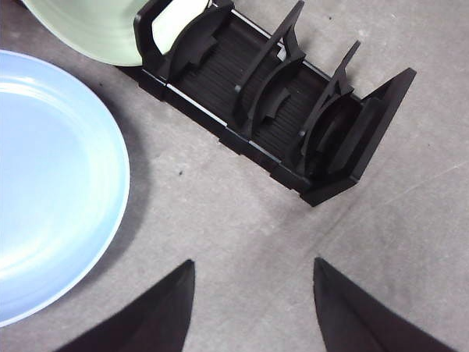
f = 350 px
Operator: What is the lateral distance, with direction, from the gripper tips to the blue plate at x=64, y=169? Measure in inches. Just the number. Positive means right.
Robot: -5.8
Operator: From fingertips to the black rack at x=244, y=82, what's the distance? Measure in inches. Just the number.
Robot: 6.4
Operator: depth from camera for the blue plate at x=64, y=169
Measure in inches. Just the number.
Robot: 10.8
